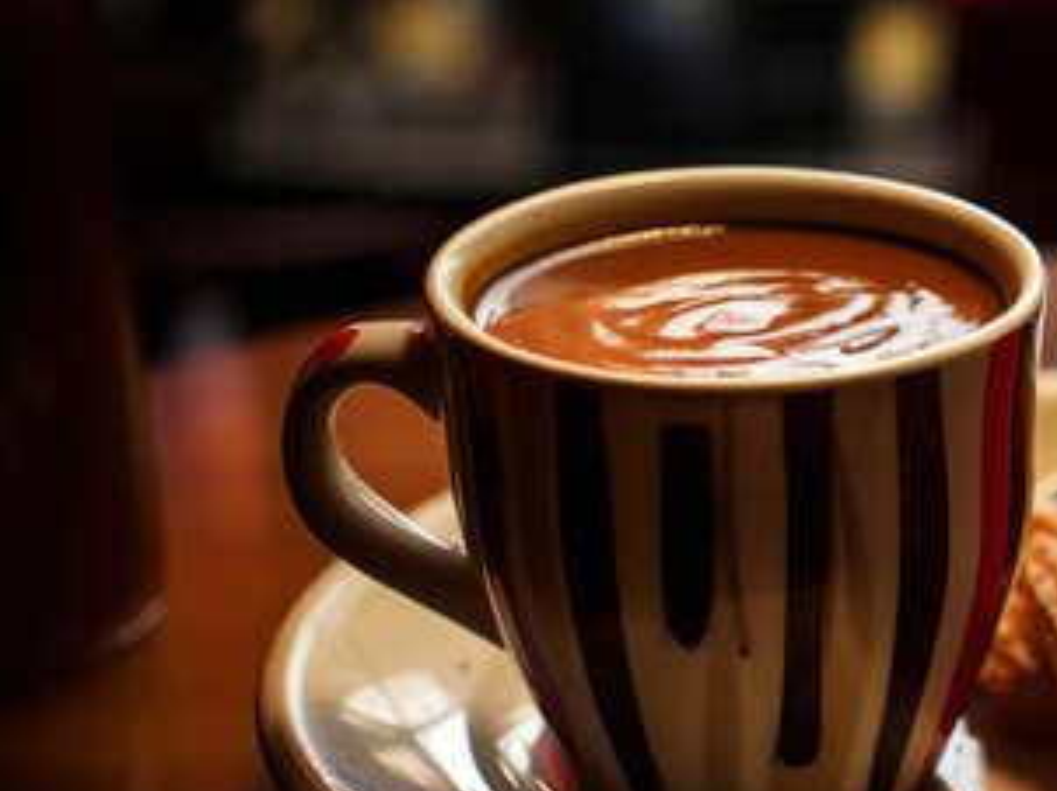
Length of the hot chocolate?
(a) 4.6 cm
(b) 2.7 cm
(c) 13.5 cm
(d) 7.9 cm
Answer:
d
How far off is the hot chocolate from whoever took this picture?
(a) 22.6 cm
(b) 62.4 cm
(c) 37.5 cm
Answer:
b
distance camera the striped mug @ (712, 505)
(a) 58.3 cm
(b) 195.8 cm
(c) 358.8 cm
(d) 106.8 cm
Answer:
a
